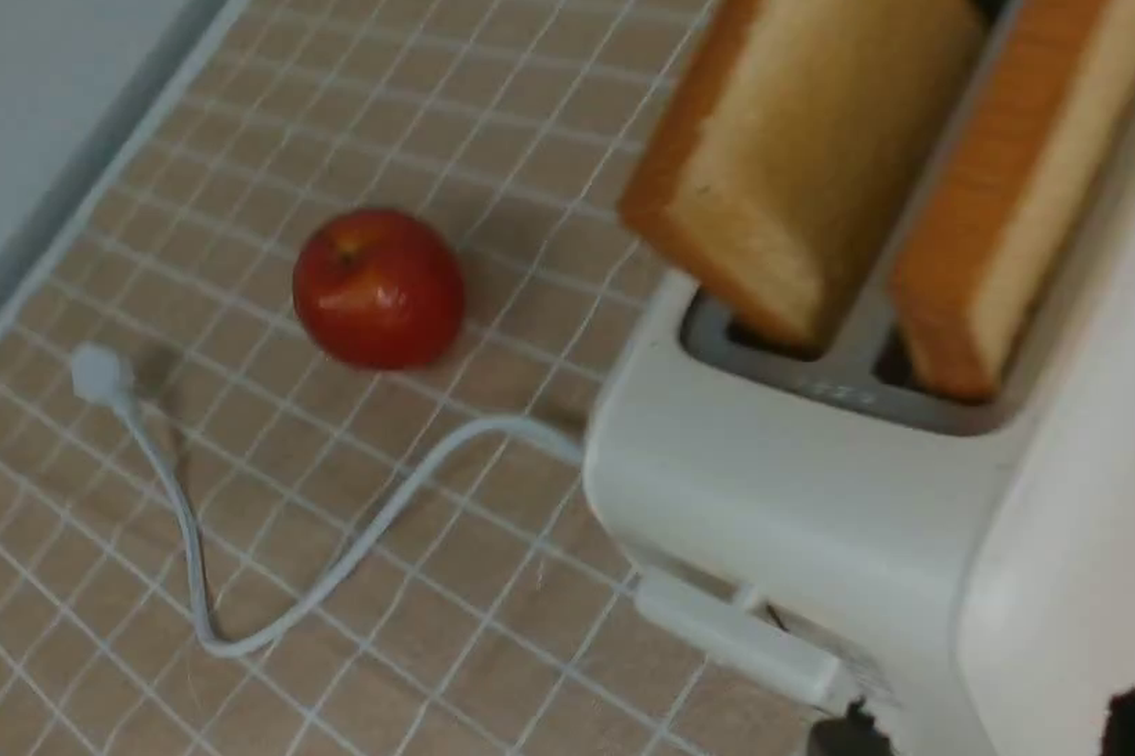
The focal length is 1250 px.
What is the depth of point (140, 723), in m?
0.604
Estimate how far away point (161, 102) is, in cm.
87.5
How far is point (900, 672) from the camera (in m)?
0.292
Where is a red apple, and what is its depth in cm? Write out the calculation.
Location: (375, 274)
Endpoints: (293, 289), (463, 289)
Size in pixels = 463 - 293 = 170 px
Physical size ≈ 8.0 cm
Depth = focal length · physical size / size in pixels = 1250 · 8.0 / 170 = 58.8 cm
